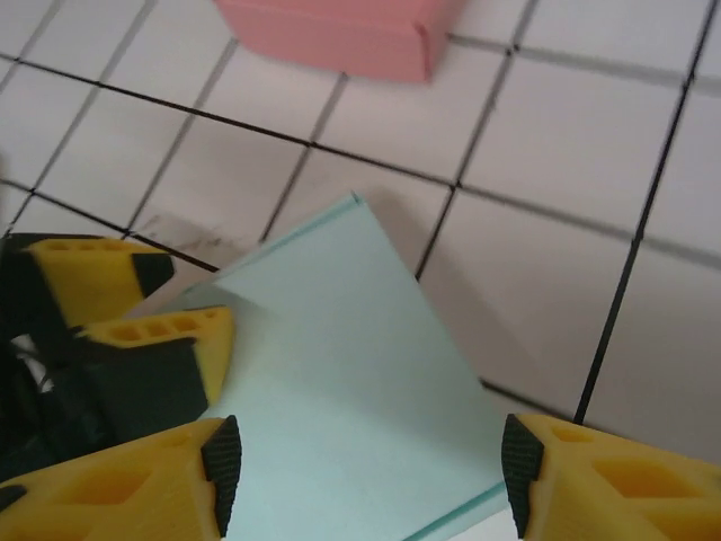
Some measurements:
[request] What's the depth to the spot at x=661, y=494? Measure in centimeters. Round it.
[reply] Around 7 centimeters
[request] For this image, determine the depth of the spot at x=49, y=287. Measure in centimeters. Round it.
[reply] Around 20 centimeters
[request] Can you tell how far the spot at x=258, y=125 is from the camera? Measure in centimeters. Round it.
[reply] Around 31 centimeters
